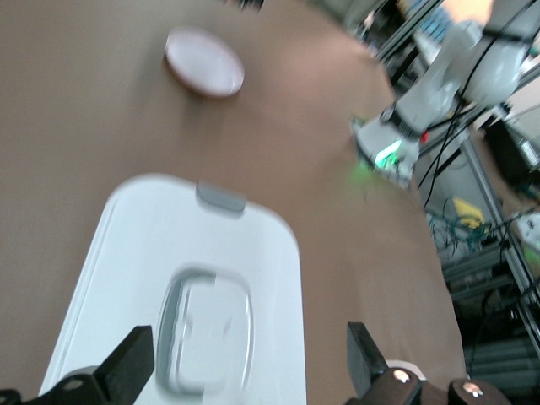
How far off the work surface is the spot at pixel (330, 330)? It's 0.0 cm up.
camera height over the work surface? The camera is at 46.9 cm.
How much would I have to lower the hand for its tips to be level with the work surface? The drop is 31.8 cm.
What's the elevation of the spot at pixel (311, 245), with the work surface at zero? It's 0.0 cm up.
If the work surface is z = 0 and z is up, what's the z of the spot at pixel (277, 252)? It's 14.8 cm up.
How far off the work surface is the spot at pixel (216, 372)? Its height is 14.7 cm.
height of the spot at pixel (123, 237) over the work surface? It's 14.7 cm up.
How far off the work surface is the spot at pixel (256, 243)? It's 14.8 cm up.
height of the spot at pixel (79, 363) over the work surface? It's 15.4 cm up.
